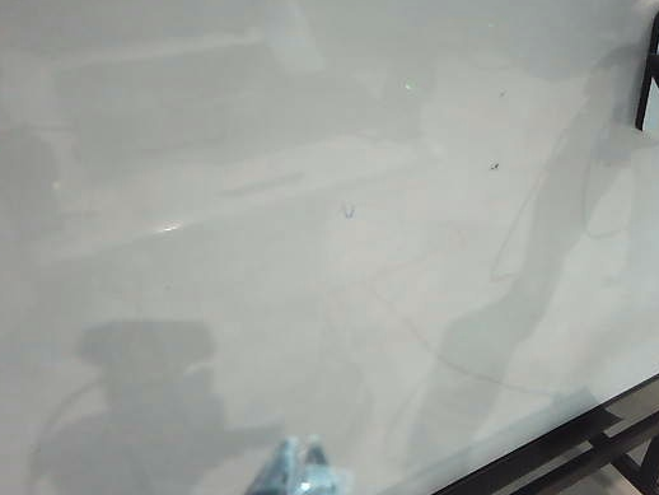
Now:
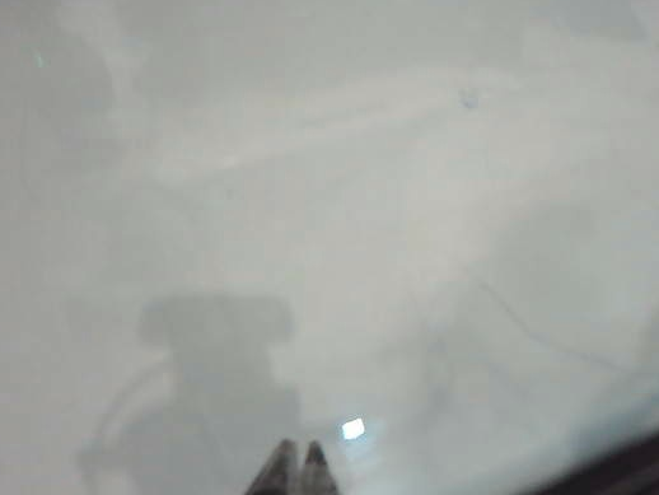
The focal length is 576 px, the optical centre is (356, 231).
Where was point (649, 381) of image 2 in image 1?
[525, 398]
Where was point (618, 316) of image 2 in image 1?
[493, 348]
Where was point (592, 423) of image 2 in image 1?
[481, 434]
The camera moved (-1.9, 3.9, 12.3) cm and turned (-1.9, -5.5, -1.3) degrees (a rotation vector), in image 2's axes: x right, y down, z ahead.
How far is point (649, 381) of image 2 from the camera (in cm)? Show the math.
Same point in image 1: (525, 398)
Lens distortion: small
Without the rotation = (525, 398) rotated by (1.9, 5.5, 1.3) degrees = (581, 387)
Disparity in x = 581 - 649 = -68 px
Pixels from centre = 581 - 356 = 225 px
Depth = (focal length * move right - pixels from centre * move ahead) / disparity = (576 * (-1.9) - 225 * 12.3) / (-68) = (-1094.4 - 2767.5) / (-68) = -3861.9 / (-68) = 56.8 cm
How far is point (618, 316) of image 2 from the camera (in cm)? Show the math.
Same point in image 1: (493, 348)
Lens distortion: small
Without the rotation = (493, 348) rotated by (1.9, 5.5, 1.3) degrees = (549, 335)
Disparity in x = 549 - 618 = -69 px
Pixels from centre = 549 - 356 = 193 px
Depth = (focal length * move right - pixels from centre * move ahead) / disparity = (576 * (-1.9) - 193 * 12.3) / (-69) = (-1094.4 - 2373.9) / (-69) = -3468.3 / (-69) = 50.3 cm
